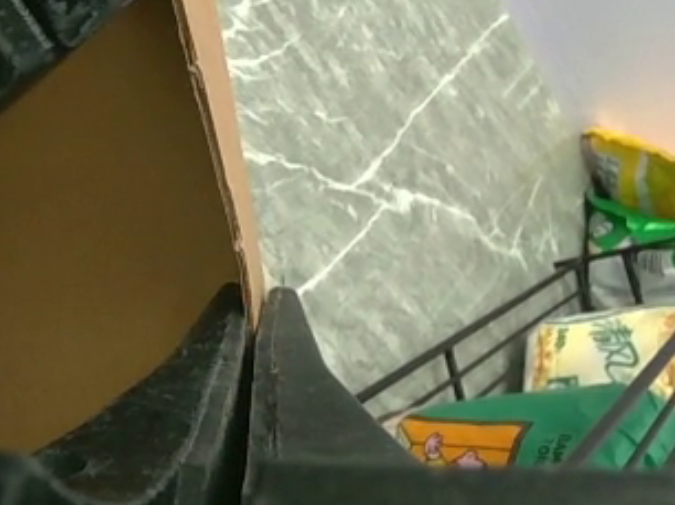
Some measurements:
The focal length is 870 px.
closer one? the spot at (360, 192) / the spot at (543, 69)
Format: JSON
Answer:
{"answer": "spot at (360, 192)"}
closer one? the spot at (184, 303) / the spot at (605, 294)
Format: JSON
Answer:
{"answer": "spot at (184, 303)"}
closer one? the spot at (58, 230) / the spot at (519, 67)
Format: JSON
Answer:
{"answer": "spot at (58, 230)"}
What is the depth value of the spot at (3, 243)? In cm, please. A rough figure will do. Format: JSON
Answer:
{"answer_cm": 22}
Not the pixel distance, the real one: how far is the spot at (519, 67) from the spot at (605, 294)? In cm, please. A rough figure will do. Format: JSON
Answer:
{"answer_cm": 18}
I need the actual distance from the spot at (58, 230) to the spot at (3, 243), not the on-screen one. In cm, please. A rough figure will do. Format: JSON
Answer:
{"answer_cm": 3}
